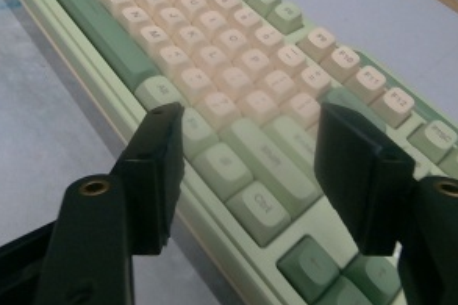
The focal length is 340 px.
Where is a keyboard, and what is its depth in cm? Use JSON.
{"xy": [169, 25], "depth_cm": 19.3}
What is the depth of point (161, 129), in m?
0.09
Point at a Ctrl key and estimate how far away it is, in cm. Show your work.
Pixel: (254, 205)
Edge pixels: (241, 191), (277, 233)
Size in pixels = sqrt((277 - 241)^2 + (233 - 191)^2) = 55 px
True size ≈ 2.1 cm
Depth = focal length * true size / size in pixels = 340 * 2.1 / 55 = 13.0 cm
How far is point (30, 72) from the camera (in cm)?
18.7
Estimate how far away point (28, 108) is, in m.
0.17
